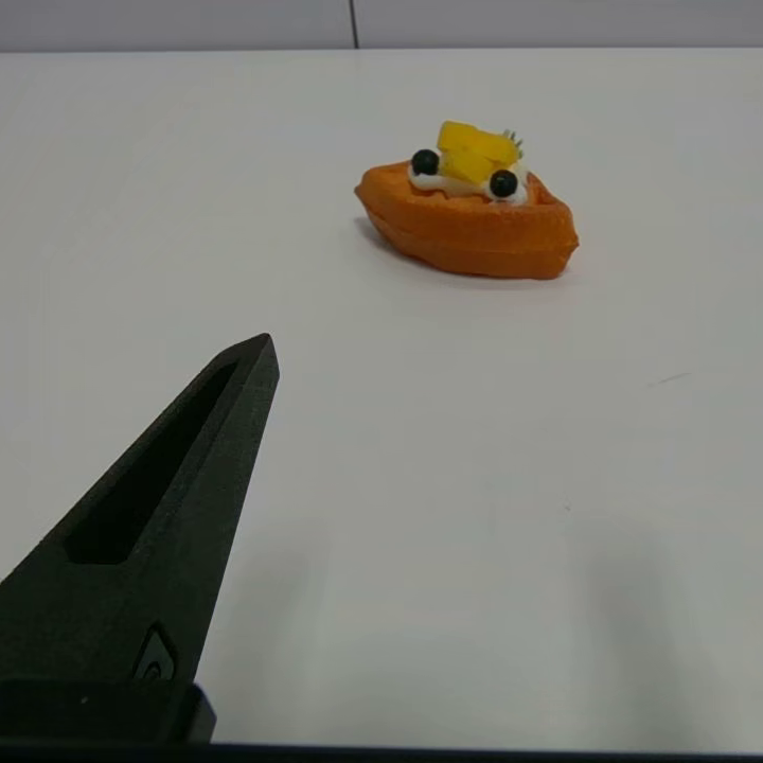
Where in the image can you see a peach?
This image doesn't seem to have a peach in it.

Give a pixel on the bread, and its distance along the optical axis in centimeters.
(468, 206), 29.4 cm

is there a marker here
No.

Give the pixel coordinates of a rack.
I can't find the rack in this picture.

